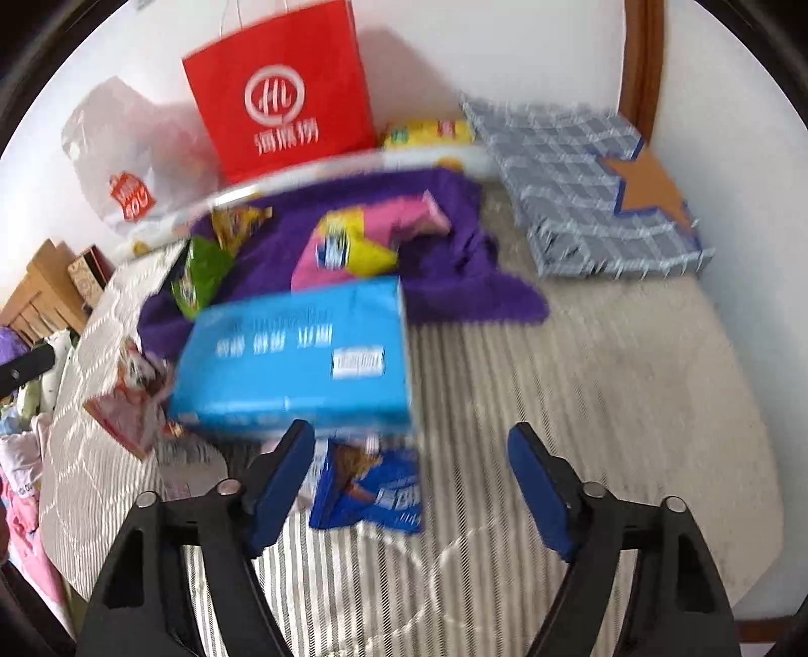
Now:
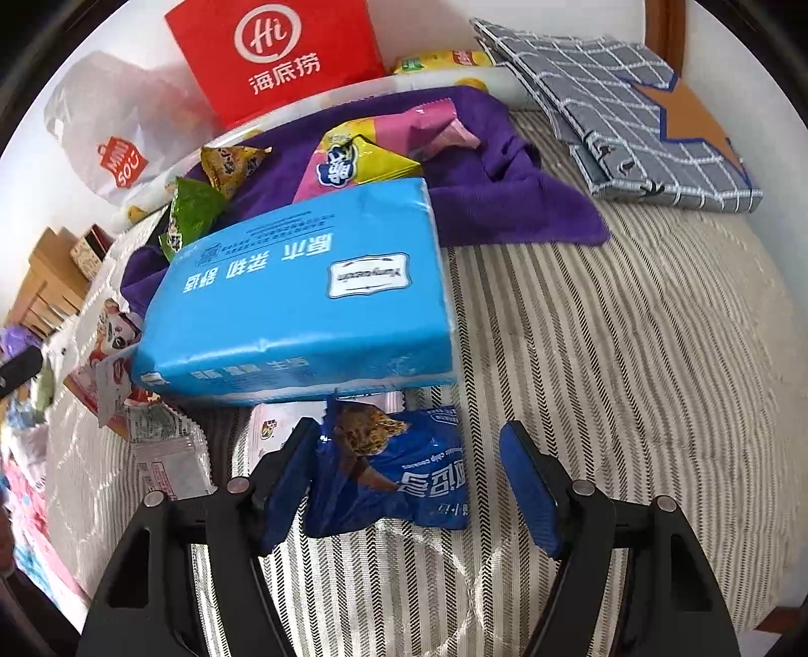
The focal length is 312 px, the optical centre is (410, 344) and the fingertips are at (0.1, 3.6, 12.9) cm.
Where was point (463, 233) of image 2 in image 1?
[429, 315]
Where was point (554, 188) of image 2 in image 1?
[502, 282]
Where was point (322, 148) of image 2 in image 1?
[320, 232]
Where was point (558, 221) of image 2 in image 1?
[506, 304]
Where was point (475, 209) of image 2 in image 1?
[438, 302]
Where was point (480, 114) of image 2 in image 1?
[453, 200]
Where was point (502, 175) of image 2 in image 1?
[463, 267]
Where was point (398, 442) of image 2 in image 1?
[375, 469]
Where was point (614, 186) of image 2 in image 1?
[556, 273]
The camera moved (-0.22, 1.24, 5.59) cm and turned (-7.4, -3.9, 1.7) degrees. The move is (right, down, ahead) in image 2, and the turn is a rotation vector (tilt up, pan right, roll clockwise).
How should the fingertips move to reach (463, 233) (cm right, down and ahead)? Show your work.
Same point in image 1: (429, 315)
Lens distortion: too large to triangulate
Estimated depth ~ 16.7 cm
Right of the camera ~ 3.0 cm
Down from the camera ~ -6.2 cm
From the fingertips = (right, down, depth) - fingertips = (3.0, -6.2, 16.7) - (0.1, 3.6, 12.9) = (2.9, -9.8, 3.8) cm
Between the fingers? no
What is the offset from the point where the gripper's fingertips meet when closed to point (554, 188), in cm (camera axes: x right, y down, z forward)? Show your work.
Same point in image 1: (502, 282)
Lens distortion: too large to triangulate
Estimated depth ~ 14.5 cm
Right of the camera ~ 8.0 cm
Down from the camera ~ -8.7 cm
From the fingertips = (right, down, depth) - fingertips = (8.0, -8.7, 14.5) - (0.1, 3.6, 12.9) = (7.9, -12.3, 1.6) cm
Between the fingers? no
